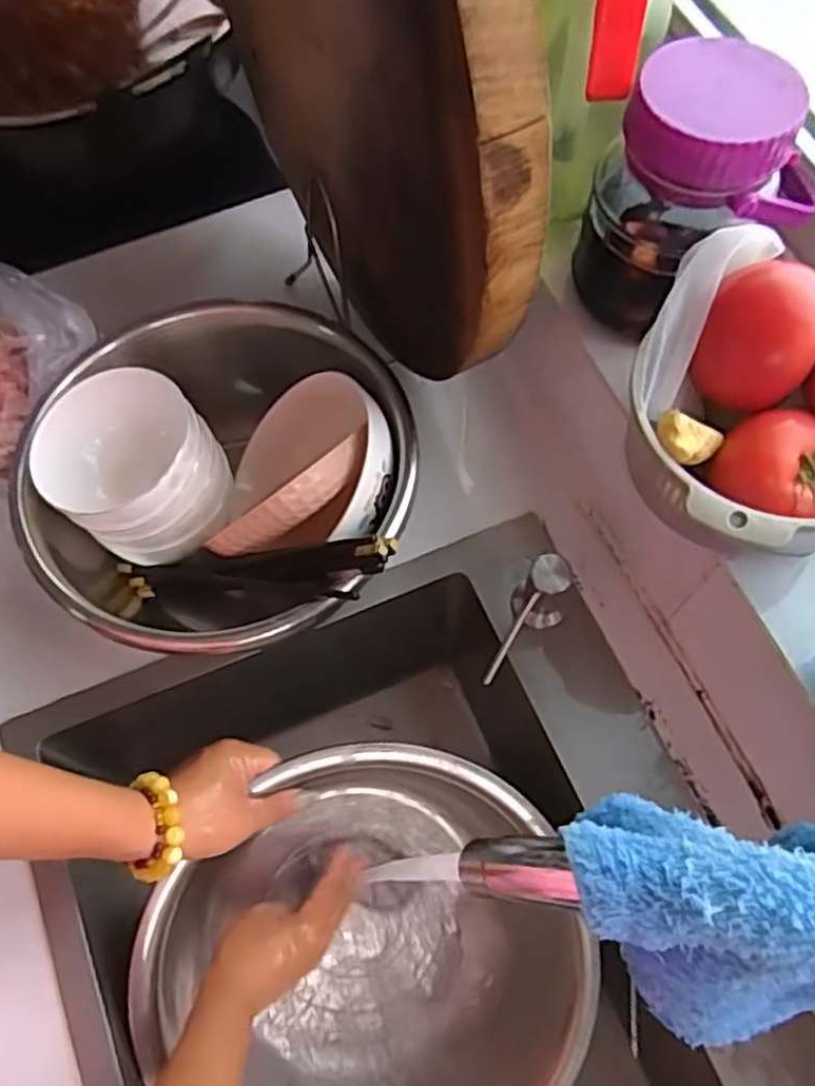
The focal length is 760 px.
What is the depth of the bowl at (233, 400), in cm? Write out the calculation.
Opposite edges: (10, 477), (416, 477)
Actual span ≈ 29.5 cm
Span in the image = 416 − 10 = 406 px
Distance = focal length × actual span ÷ span in the image = 760 × 29.5 ÷ 406 = 55.2 cm
